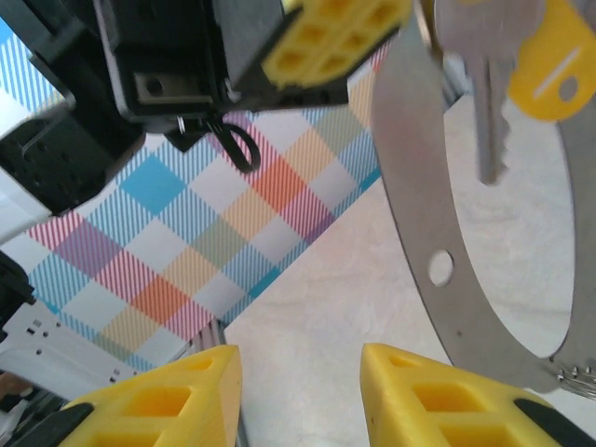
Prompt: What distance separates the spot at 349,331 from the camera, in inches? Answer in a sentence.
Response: The spot at 349,331 appears at a camera distance of 20.6 in.

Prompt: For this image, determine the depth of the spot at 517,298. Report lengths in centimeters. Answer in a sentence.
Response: From the lens, the spot at 517,298 is about 39.4 cm away.

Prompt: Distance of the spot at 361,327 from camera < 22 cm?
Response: no

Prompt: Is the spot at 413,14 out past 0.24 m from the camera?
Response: no

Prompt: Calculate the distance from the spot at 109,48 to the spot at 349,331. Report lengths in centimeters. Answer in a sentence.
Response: The spot at 109,48 and the spot at 349,331 sit about 47.6 cm from each other.

